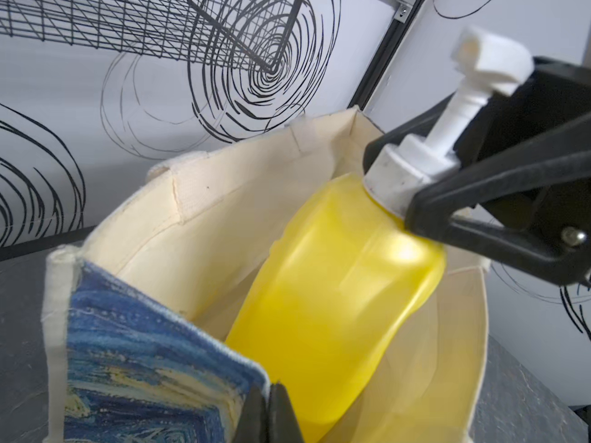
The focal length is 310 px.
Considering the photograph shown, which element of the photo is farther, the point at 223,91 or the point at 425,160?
the point at 223,91

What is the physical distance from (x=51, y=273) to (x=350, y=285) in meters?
0.11

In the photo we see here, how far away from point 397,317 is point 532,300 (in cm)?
69.8

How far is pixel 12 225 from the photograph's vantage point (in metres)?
0.37

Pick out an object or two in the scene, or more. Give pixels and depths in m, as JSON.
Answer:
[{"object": "white collar", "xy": [393, 178], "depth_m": 0.125}]

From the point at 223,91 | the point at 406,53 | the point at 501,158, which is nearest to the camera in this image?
the point at 501,158

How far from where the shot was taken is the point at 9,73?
287 millimetres

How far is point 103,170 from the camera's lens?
0.43m

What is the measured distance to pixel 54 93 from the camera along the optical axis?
1.069 feet

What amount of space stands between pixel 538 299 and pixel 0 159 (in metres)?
0.92

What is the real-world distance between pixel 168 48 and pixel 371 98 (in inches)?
20.80

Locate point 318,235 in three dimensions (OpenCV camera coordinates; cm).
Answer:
(0.9, 0.5, 13.0)

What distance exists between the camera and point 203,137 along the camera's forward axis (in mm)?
524

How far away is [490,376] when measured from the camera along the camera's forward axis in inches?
23.04

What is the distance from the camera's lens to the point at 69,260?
0.10 m

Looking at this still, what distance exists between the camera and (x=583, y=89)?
13.1cm

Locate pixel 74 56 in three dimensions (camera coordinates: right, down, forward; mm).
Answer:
(-248, -173, 319)

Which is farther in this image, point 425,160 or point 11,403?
point 11,403
